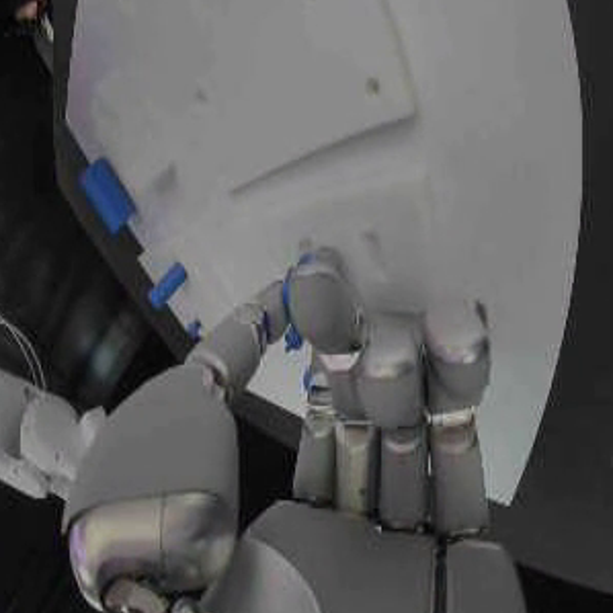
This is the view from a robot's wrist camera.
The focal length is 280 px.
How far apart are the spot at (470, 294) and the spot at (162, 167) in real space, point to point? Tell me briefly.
Close to 7.3 inches.
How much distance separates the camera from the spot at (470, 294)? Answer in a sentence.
The depth is 4.2 inches.
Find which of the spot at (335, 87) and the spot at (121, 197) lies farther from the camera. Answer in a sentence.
The more distant is the spot at (121, 197).
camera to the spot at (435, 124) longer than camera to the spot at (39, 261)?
Nope.
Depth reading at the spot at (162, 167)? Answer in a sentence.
The spot at (162, 167) sits about 6.4 inches away.
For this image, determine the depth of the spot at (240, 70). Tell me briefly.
About 3.8 inches from the camera.
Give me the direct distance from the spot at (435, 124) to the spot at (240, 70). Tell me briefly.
About 3.0 inches, straight-line.
